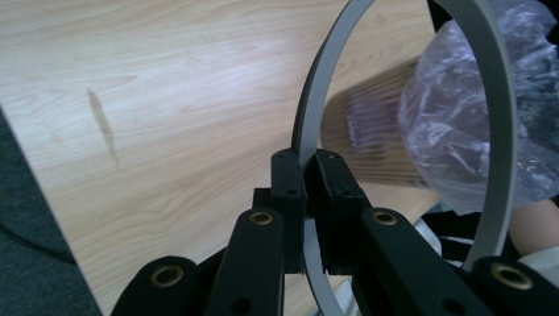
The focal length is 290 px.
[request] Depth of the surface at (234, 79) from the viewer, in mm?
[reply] About 405 mm from the camera.
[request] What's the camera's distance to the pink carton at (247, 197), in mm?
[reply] I'd need a view that shows the pink carton, and this one doesn't.
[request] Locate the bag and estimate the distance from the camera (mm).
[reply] (475, 124), 257 mm
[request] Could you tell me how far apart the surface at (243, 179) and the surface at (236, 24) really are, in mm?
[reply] Around 224 mm.
